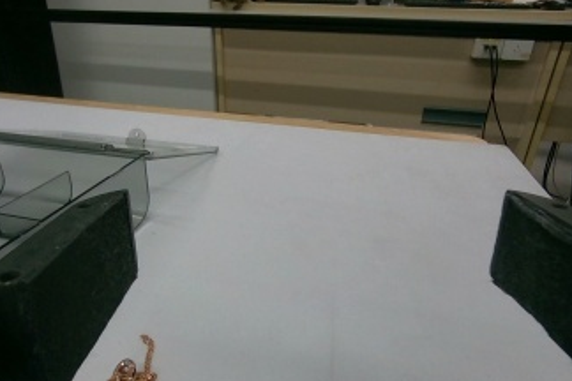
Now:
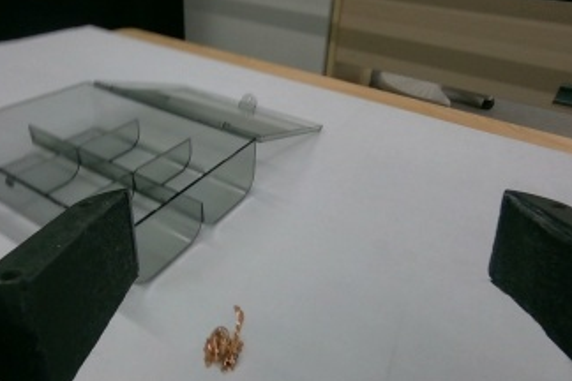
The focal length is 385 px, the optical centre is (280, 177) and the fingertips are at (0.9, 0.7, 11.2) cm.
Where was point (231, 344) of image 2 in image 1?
[140, 378]
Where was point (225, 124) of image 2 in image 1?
[106, 146]
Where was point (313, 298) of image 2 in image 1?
[235, 306]
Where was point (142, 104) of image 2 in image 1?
[0, 143]
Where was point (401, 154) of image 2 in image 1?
[302, 160]
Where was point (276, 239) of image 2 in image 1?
[183, 256]
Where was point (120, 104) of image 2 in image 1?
out of view
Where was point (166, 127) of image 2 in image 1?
[37, 166]
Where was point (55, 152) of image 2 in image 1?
out of view
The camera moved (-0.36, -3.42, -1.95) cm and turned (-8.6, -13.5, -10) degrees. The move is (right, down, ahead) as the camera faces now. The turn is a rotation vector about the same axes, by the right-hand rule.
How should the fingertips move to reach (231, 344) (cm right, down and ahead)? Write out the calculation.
Match in image 1: (140, 378)
Lens distortion: small
Corrected for the turn = (140, 378) rotated by (8.6, 13.5, 10) degrees = (217, 284)
Shift in y = 284 - 344 = -60 px
Pixels from centre = 284 - 177 = 107 px
Depth = (focal length * move down - pixels from centre * move ahead) / shift = (385 * (-3.42) - 107 * (-1.95)) / (-60) = (-1316.7 - (-208.65)) / (-60) = -1108.05 / (-60) = 18.5 cm
Right of the camera = (x - centre x) * depth / focal length = (231 - 280) * 18.5 / 385 = -2.4 cm
Down from the camera = (y - centre y) * depth / focal length = (344 - 177) * 18.5 / 385 = 8.0 cm
Offset = (right, down, depth) - fingertips = (-2.4, 8.0, 18.5) - (0.9, 0.7, 11.2) = (-3.3, 7.3, 7.3) cm
Would the fingertips close on that exact spot? no
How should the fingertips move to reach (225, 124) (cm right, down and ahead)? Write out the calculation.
Match in image 1: (106, 146)
Lens distortion: small
Corrected for the turn = (106, 146) rotated by (8.6, 13.5, 10) degrees = (215, 70)
Shift in y = 70 - 124 = -54 px
Pixels from centre = 70 - 177 = -107 px
Depth = (focal length * move down - pixels from centre * move ahead) / shift = (385 * (-3.42) - (-107) * (-1.95)) / (-54) = (-1316.7 - 208.65) / (-54) = -1525.35 / (-54) = 28.2 cm
Right of the camera = (x - centre x) * depth / focal length = (225 - 280) * 28.2 / 385 = -4.0 cm
Down from the camera = (y - centre y) * depth / focal length = (124 - 177) * 28.2 / 385 = -3.9 cm
Offset = (right, down, depth) - fingertips = (-4.0, -3.9, 28.2) - (0.9, 0.7, 11.2) = (-4.9, -4.6, 17.0) cm
Would the fingertips close on that exact spot? no
